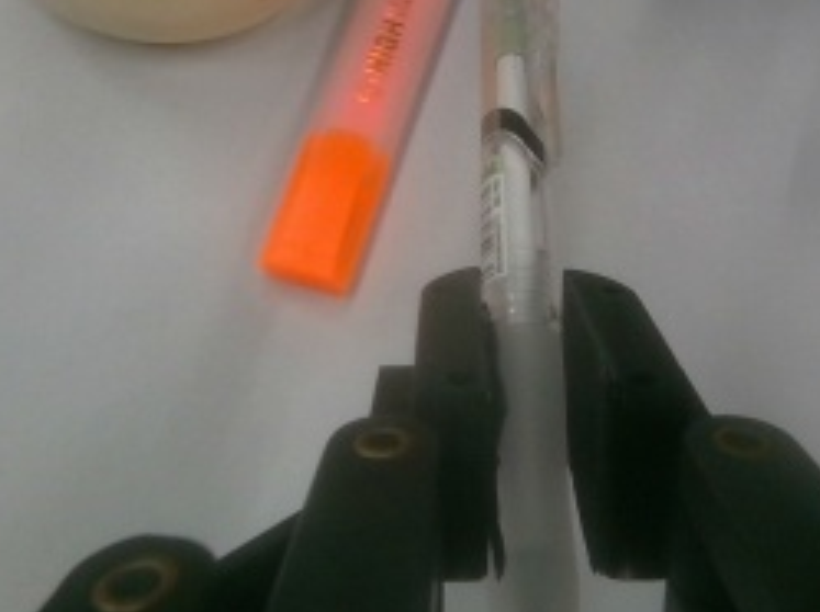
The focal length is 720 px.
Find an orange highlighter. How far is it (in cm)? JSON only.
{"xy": [370, 106], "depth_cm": 19.6}
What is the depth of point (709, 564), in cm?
6.3
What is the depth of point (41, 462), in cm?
16.8
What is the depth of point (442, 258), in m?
0.20
